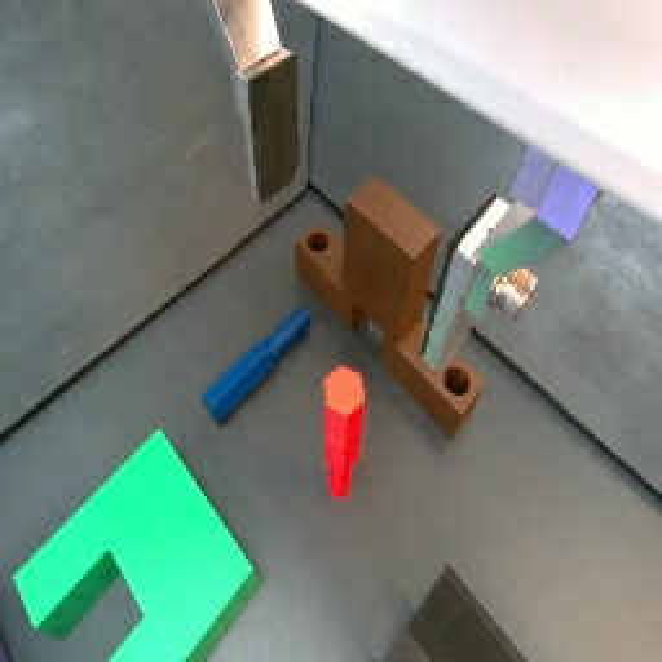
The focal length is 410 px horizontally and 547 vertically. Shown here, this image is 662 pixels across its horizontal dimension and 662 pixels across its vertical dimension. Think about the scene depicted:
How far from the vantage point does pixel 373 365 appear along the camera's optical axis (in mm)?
336

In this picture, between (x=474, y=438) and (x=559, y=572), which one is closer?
(x=559, y=572)

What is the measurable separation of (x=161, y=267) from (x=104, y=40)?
14.1 centimetres

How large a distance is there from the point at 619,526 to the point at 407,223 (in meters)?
0.214

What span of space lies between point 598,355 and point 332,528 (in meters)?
0.219

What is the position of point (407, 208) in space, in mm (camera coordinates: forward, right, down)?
(274, 57, -64)

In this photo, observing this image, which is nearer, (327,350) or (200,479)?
(200,479)

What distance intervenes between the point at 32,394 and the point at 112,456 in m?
0.075

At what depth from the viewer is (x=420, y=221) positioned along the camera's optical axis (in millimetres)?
268

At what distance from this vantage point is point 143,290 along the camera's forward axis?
0.347 m

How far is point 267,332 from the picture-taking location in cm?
35.2

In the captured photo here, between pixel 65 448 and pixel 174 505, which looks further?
pixel 65 448

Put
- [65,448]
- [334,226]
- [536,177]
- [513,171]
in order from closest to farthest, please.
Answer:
[536,177]
[65,448]
[513,171]
[334,226]

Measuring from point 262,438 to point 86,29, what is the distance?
27.7 cm

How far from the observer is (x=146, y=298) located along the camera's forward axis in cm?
34.9

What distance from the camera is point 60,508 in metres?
0.281

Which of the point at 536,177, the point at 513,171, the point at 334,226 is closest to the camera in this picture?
the point at 536,177

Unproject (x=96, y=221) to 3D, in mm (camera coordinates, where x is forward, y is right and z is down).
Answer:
(325, -183, -69)

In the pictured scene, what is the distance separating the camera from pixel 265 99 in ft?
0.518

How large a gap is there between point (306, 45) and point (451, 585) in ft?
1.310

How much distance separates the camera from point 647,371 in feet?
0.933

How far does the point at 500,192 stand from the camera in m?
0.337

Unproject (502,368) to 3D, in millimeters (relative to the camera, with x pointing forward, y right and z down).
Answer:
(335, 149, 22)
